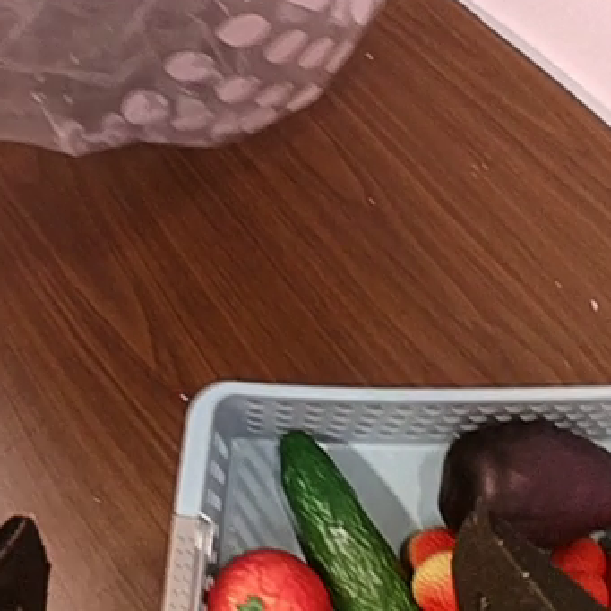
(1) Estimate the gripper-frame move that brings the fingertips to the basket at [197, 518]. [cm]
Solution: Left 2.1 centimeters, down 12.9 centimeters, forward 11.2 centimeters
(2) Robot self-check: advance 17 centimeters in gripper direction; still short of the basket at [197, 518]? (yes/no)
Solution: No
